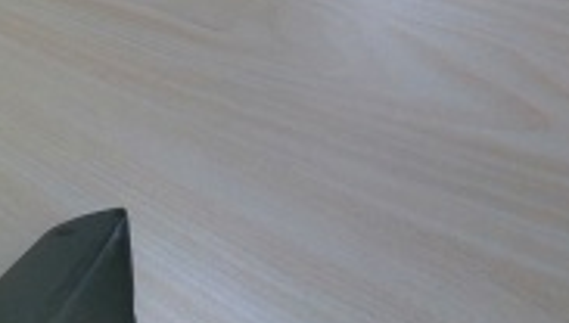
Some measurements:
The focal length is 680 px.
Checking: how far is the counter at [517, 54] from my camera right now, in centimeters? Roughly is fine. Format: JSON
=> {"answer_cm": 23}
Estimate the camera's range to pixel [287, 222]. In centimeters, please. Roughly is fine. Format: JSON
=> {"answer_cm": 20}
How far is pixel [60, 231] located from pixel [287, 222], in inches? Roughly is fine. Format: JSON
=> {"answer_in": 4}
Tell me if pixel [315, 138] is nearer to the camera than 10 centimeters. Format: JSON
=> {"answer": false}
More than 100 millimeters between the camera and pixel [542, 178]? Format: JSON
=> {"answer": true}
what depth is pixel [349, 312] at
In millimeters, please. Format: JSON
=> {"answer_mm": 172}
